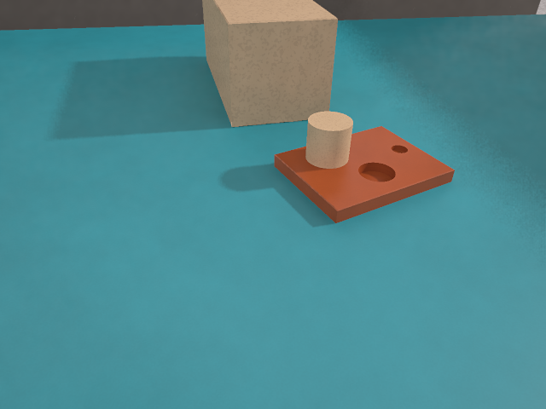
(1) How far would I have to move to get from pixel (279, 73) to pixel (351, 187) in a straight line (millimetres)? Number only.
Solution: 111
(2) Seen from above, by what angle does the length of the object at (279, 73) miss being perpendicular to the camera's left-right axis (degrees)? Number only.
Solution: 14
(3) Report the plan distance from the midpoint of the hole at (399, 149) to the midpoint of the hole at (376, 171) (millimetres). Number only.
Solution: 35
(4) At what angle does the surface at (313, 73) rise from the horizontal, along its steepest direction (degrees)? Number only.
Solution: 90
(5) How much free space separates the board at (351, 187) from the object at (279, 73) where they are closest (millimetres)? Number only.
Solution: 42
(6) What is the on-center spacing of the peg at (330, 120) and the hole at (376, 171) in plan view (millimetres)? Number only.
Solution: 33
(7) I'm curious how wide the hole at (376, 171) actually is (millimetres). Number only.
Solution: 22
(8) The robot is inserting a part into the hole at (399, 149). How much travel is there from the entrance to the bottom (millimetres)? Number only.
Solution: 3
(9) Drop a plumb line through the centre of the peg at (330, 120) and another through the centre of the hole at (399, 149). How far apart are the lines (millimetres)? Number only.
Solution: 50
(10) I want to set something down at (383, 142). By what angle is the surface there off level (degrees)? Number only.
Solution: 0
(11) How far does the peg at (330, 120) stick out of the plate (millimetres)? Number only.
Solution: 25
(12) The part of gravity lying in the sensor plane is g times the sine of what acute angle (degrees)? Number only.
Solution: 54
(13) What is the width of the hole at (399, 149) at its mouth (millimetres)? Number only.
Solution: 11
